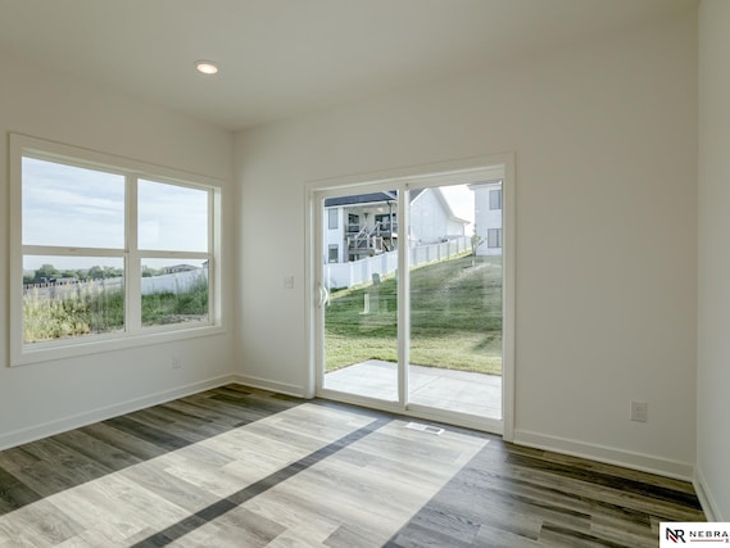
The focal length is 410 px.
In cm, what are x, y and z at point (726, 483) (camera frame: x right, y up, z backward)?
(163, -94, -194)

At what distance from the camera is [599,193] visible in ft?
9.07

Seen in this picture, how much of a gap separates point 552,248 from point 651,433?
1.29 meters

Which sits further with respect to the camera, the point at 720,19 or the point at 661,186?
the point at 661,186

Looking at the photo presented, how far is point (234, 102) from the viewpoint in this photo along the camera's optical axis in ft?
12.1

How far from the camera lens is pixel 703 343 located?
2.39m

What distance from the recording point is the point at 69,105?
10.3ft

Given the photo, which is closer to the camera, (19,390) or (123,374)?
(19,390)

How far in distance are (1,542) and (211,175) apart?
3.34m

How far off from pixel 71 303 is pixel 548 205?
377 cm

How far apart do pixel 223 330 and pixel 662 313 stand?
3839 millimetres

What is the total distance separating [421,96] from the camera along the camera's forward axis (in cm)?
342

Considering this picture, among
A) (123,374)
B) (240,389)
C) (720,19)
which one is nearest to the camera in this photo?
(720,19)

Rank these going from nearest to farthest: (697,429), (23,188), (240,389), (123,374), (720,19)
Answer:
1. (720,19)
2. (697,429)
3. (23,188)
4. (123,374)
5. (240,389)

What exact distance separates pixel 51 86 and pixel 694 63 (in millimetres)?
4339

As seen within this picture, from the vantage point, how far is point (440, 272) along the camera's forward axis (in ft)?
11.5

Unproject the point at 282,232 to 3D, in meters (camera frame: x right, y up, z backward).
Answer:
(-0.84, 0.42, -4.19)

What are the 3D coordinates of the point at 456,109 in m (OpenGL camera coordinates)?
(0.70, 1.28, -3.26)

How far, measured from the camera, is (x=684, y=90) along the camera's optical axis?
2535 mm

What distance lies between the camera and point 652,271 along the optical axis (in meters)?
2.63

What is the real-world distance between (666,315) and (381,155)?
92.4 inches

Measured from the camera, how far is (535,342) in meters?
2.99
